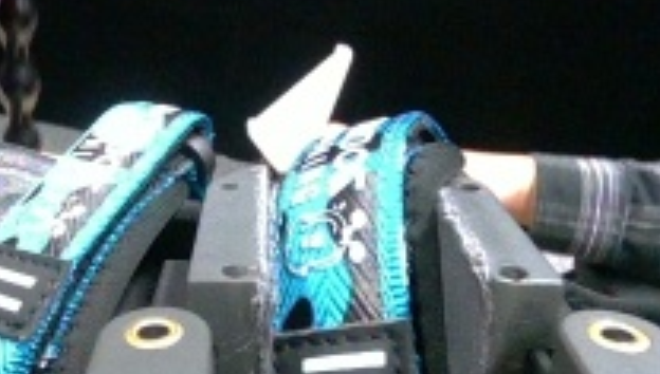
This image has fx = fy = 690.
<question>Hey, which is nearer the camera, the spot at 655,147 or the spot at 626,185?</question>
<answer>spot at 626,185</answer>
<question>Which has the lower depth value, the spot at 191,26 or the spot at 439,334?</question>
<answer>spot at 439,334</answer>
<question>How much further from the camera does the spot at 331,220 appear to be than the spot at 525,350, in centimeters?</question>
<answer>3.0</answer>
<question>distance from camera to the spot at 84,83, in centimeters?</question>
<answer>152.0</answer>
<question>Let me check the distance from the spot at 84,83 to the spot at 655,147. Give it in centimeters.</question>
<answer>124.1</answer>
